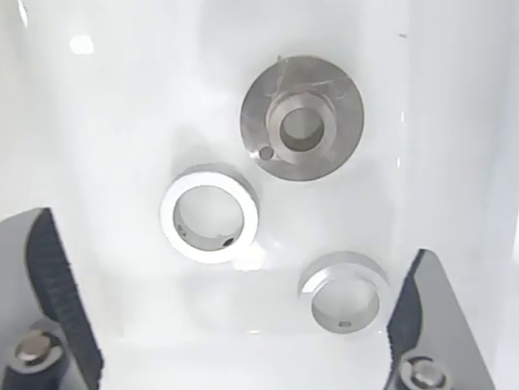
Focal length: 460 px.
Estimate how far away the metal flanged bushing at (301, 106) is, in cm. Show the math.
Physical size ≈ 5.6 cm
Endpoints: (301, 56), (301, 180)
Size in the image = 180 - 56 = 124 px
Depth = focal length × physical size / size in the image = 460 × 5.6 / 124 = 20.8 cm
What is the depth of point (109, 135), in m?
0.23
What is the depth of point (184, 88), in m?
0.22
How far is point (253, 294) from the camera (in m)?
0.27
